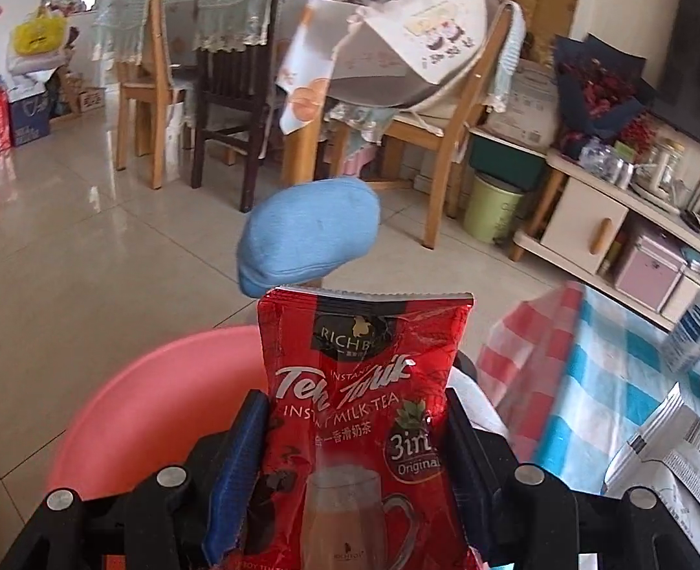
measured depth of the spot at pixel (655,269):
43 inches.
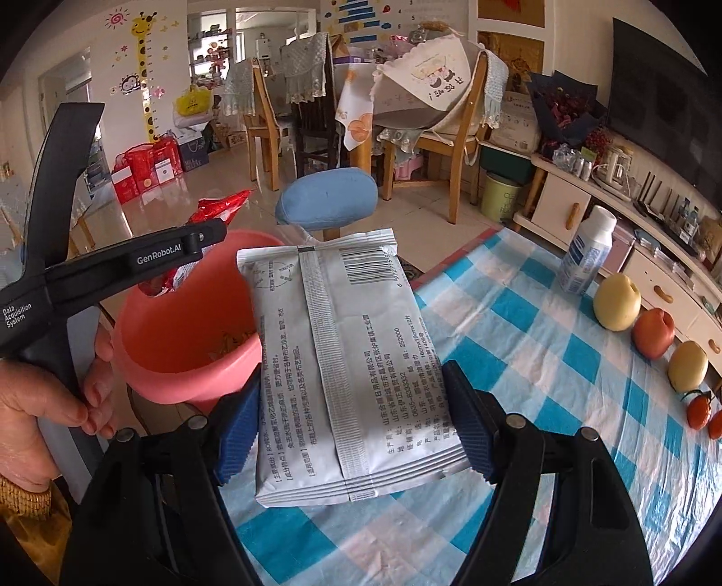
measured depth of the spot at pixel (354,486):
3 inches.
